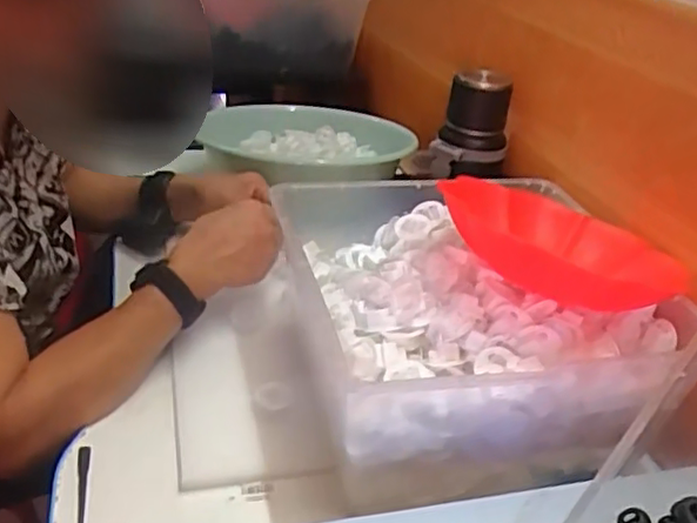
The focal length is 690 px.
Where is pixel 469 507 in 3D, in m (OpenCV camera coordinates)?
(0.078, 0.159, 0.443)

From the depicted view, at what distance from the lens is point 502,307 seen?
0.51m

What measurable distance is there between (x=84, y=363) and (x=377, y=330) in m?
0.25

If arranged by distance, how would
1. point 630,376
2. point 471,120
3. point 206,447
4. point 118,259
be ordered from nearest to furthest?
1. point 630,376
2. point 206,447
3. point 471,120
4. point 118,259

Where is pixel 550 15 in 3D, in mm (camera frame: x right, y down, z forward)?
(250, -304, 848)

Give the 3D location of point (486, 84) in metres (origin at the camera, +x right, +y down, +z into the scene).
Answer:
(0.152, -0.195, 0.757)

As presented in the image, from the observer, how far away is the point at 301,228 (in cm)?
77.2

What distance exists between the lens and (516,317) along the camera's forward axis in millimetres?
503

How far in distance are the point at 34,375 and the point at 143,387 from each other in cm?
9.3

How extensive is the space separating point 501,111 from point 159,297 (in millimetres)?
417

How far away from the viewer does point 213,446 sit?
0.56m

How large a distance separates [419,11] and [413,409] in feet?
2.40

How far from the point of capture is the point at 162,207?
847mm

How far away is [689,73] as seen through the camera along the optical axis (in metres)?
0.59

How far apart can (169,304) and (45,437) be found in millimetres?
144

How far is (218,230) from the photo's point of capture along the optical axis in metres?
0.66

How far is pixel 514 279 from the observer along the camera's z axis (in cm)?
52.0

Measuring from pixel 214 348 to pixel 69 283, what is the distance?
0.26 metres

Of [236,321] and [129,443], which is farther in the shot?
[236,321]

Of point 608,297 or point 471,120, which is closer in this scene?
point 608,297

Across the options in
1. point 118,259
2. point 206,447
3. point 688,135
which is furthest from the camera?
point 118,259

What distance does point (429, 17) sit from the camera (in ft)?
3.38

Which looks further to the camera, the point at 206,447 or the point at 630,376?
the point at 206,447
